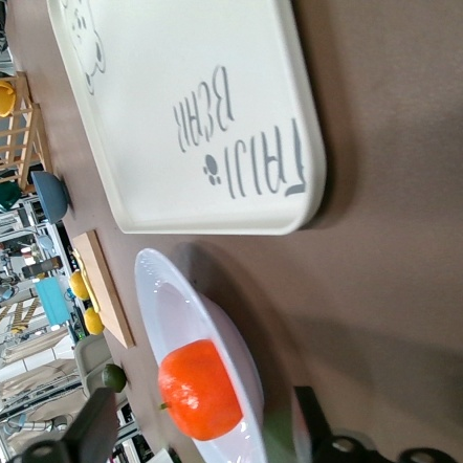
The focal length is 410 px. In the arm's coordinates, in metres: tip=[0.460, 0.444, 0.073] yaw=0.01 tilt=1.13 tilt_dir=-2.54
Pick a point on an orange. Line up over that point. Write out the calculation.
Orange: pixel (201, 403)
Where the gripper would land: (337, 333)
Offset right in the picture ≈ -0.057 m
Offset up in the picture ≈ -0.097 m
Picture right, in the arm's axes = (cos(yaw), sin(yaw)) = (cos(0.01), sin(0.01)) = (1.000, 0.010)
Picture up, in the arm's axes = (-sin(yaw), cos(yaw)) = (-0.010, 1.000)
Move = offset right × picture right + offset up × picture up = -0.057 × (1.000, 0.010) + (-0.097) × (-0.010, 1.000) = (-0.056, -0.098) m
New position = tip + move = (0.460, 0.444) + (-0.056, -0.098) = (0.404, 0.346) m
Length of the move = √((-0.056)² + (-0.098)²) = 0.113 m
Lined up already (within 0.02 m)? 0.113 ≥ 0.02, so no
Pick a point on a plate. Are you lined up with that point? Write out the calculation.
Plate: pixel (178, 316)
Where the gripper would land: (337, 333)
Offset right in the picture ≈ -0.160 m
Offset up in the picture ≈ -0.120 m (measured parallel to the ground, though from here the point appears above the landing spot)
Picture right, in the arm's axes = (cos(yaw), sin(yaw)) = (cos(0.01), sin(0.01)) = (1.000, 0.010)
Picture up, in the arm's axes = (-sin(yaw), cos(yaw)) = (-0.010, 1.000)
Move = offset right × picture right + offset up × picture up = -0.160 × (1.000, 0.010) + (-0.120) × (-0.010, 1.000) = (-0.159, -0.122) m
New position = tip + move = (0.460, 0.444) + (-0.159, -0.122) = (0.301, 0.322) m
Length of the move = √((-0.159)² + (-0.122)²) = 0.200 m
Lined up (within 0.02 m)? 0.200 ≥ 0.02, so no
